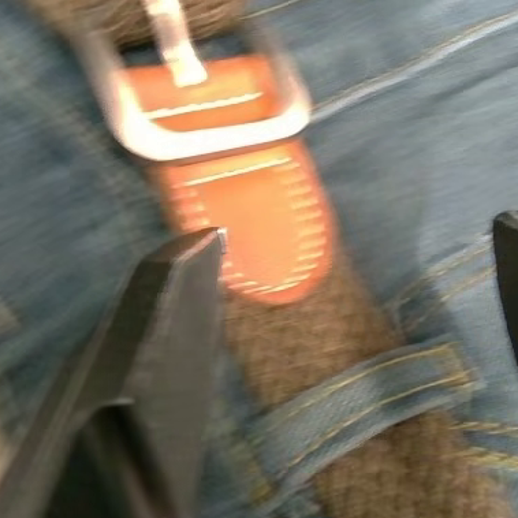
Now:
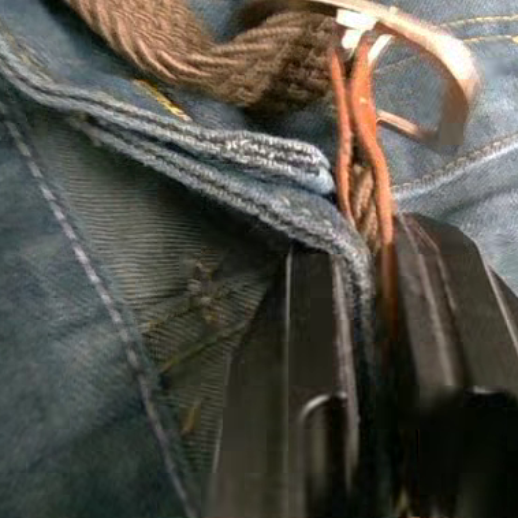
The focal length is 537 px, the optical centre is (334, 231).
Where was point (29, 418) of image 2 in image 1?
[78, 291]
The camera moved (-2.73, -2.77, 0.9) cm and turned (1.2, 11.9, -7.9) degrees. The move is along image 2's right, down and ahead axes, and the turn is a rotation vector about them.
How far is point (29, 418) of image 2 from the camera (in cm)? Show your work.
In image 1: (78, 291)
Lens distortion: small
With the camera's turn undone = (78, 291) rotated by (-1.2, -11.9, 7.9) degrees = (-85, 262)
Parallax in y = 262 − 418 = -156 px
Pixels from centre = 262 − 231 = 31 px
Depth = (focal length × move down − pixels from centre × move ahead) ÷ parallax = (537 × (-2.77) − 31 × 0.9) ÷ (-156) = (-1487.49 − 27.9) ÷ (-156) = -1515.39 ÷ (-156) = 9.7 cm
